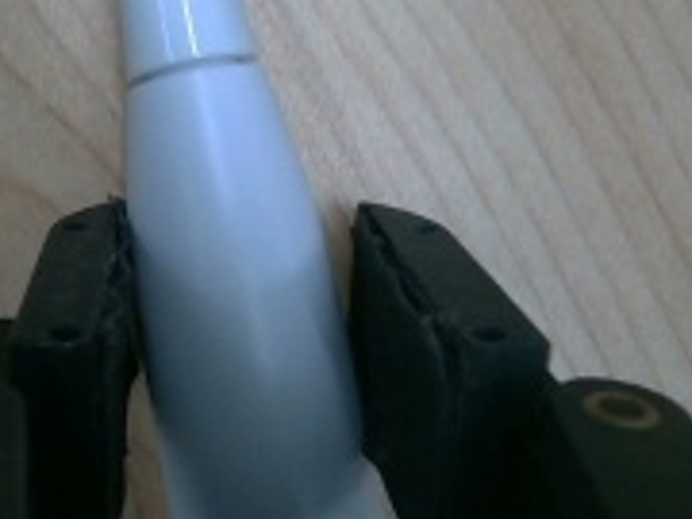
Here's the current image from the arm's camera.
Q1. Need depth of the white handle located at column 232, row 278 from the camera. Use cm.
A1. 8.5

Q2. Give me the depth of pixel column 374, row 155. Use cm.
A2. 11.6

Q3. Distance of pixel column 497, row 40 from the lens in cm?
A3. 11.8

Q4. Guess how far pixel column 490, row 432 is from the lens. Use cm.
A4. 7.5

Q5. What distance separates pixel column 417, row 420 from the camera in cm?
A5. 7.9

Q6. Find the depth of pixel column 670, row 347. Use cm.
A6. 12.6

Q7. How far from the camera would you say pixel column 405, row 297 is in cm?
A7. 8.2

